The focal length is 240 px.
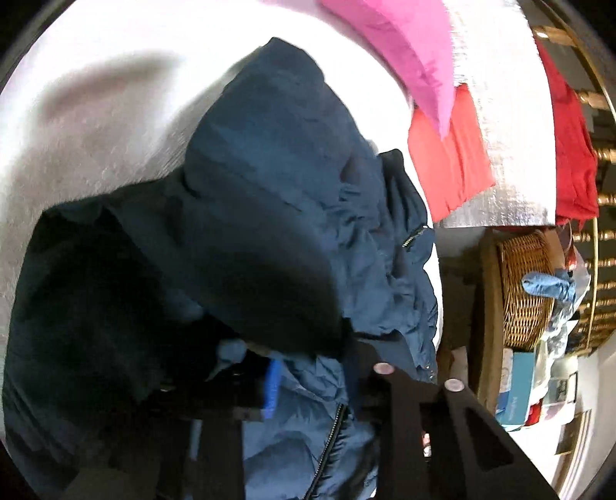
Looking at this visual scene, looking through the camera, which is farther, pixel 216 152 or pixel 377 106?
pixel 377 106

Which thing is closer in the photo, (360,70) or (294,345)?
(294,345)

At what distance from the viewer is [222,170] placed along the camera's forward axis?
0.095 m

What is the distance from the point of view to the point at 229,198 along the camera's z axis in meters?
0.096

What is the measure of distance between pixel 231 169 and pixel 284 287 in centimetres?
5.9

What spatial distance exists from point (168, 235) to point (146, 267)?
23 millimetres

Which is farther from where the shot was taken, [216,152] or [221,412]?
[216,152]

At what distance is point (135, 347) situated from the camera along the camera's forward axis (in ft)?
0.260

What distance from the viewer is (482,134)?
0.581 meters

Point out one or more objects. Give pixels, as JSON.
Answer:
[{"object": "white bed", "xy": [115, 115]}]

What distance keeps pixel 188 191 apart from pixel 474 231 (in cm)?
115.6

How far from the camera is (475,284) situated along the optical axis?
3.291ft

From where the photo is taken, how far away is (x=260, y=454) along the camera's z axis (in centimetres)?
12.2

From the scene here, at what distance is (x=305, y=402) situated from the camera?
6.58 inches

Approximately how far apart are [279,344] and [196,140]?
4.00 inches

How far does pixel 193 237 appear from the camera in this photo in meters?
0.089

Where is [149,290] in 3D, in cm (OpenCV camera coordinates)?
(-7.2, 1.2, 9.0)

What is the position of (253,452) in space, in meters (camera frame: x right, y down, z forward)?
(-0.037, 0.125, 0.118)
